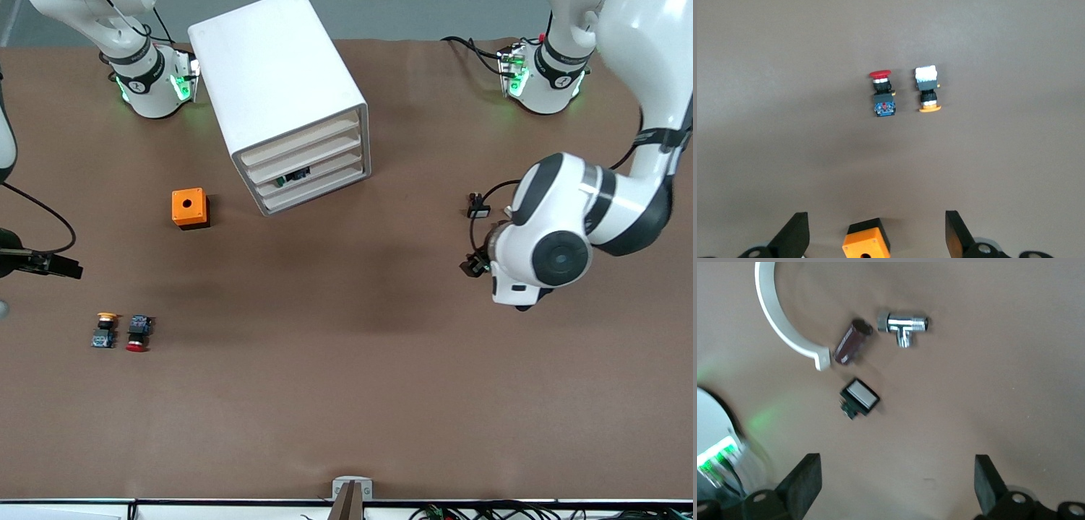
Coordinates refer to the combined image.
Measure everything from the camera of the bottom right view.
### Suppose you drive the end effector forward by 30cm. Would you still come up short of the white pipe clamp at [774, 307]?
no

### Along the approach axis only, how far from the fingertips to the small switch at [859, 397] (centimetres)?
20.0

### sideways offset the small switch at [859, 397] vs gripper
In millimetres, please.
left 66

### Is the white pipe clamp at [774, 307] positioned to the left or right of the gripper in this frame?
left

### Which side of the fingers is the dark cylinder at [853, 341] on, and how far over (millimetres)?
left 65

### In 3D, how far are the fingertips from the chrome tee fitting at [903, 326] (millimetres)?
177

